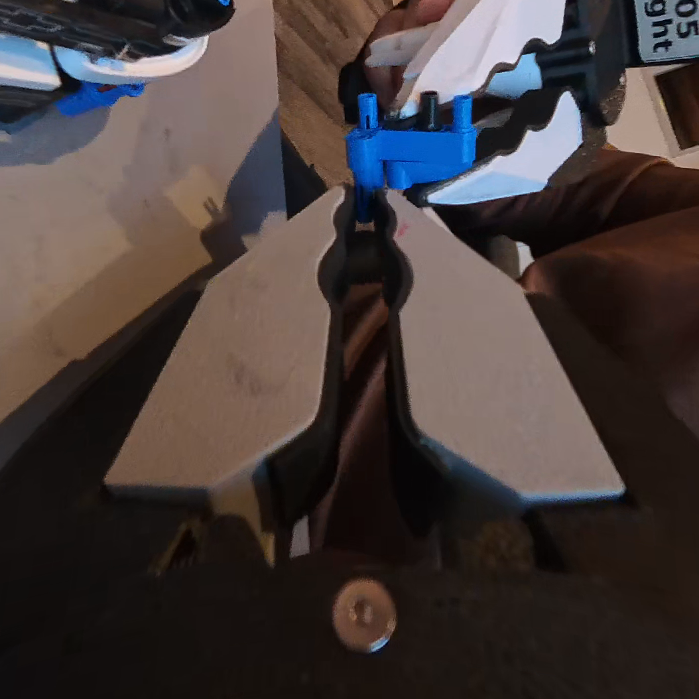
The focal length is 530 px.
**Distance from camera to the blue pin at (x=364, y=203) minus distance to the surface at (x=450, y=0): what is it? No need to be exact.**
-6 centimeters.

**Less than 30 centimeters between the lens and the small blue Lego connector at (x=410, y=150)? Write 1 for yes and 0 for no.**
1

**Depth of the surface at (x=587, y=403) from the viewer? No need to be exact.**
8 centimeters.

